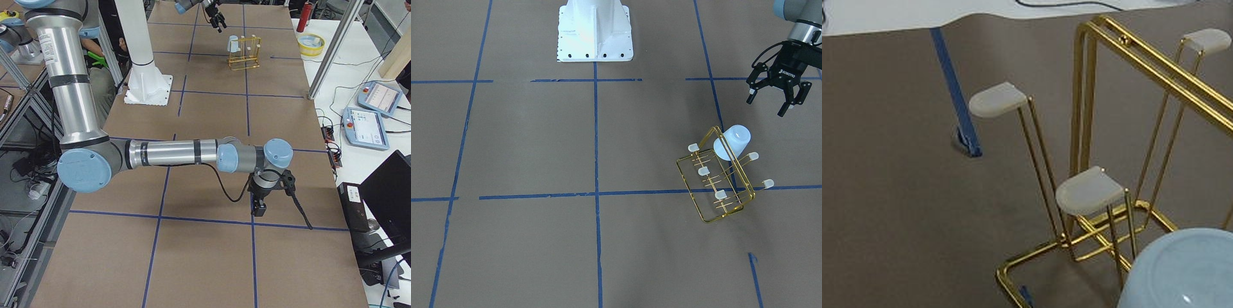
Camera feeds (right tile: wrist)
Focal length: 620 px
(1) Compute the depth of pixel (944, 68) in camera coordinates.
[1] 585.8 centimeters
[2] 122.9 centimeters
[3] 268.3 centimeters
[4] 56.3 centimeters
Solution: 4
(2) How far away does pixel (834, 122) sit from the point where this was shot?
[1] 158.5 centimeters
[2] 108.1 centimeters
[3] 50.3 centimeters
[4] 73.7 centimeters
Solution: 3
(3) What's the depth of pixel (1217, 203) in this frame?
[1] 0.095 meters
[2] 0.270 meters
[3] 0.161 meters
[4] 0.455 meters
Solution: 4
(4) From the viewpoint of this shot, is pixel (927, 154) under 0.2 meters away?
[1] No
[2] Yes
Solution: 1
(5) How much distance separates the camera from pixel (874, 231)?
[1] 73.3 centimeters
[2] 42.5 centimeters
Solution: 2
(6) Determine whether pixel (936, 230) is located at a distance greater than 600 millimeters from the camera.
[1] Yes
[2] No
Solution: 2
